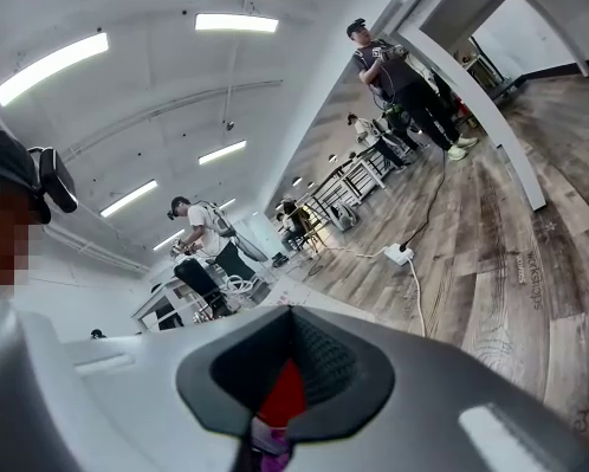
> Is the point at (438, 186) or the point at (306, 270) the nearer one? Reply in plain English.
The point at (438, 186) sits closer.
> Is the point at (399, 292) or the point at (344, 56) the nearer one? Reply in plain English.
The point at (399, 292) sits closer.
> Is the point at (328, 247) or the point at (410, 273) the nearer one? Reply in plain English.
The point at (410, 273) sits closer.
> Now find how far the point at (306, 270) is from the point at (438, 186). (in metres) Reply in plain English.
Around 1.60 meters, point to point.
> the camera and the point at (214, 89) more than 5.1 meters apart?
No
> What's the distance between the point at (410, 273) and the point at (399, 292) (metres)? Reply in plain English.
0.11 meters or so.
